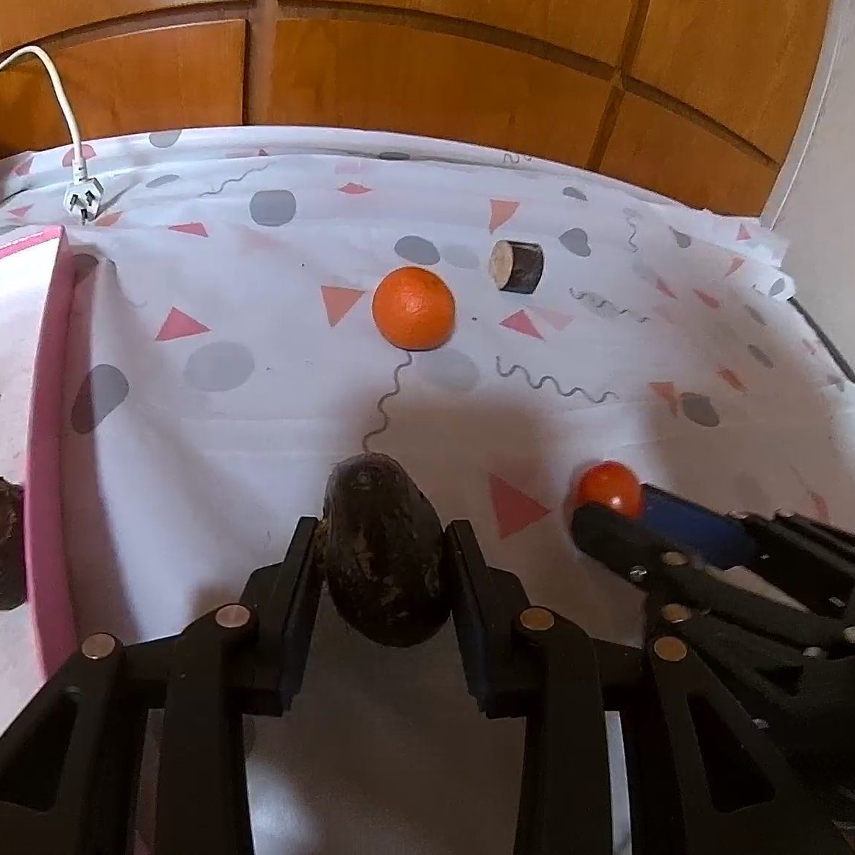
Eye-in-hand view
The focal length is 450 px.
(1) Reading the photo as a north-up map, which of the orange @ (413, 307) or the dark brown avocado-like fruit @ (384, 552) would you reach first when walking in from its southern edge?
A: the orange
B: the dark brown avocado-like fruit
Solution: B
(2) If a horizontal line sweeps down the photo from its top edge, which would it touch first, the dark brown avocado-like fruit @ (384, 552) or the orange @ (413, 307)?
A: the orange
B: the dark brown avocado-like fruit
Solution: A
